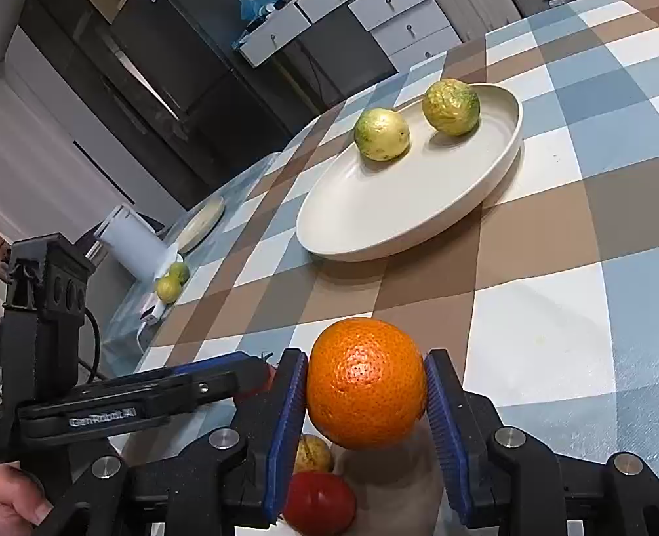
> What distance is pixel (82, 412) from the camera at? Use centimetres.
Approx. 15.5 centimetres
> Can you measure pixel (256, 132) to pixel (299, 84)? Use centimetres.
Approx. 37.6 centimetres
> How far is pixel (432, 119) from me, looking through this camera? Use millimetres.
Approx. 297 millimetres
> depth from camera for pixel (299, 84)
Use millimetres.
Approx. 2167 millimetres
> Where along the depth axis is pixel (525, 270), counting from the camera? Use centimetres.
Approx. 18.2 centimetres
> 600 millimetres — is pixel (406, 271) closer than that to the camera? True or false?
True
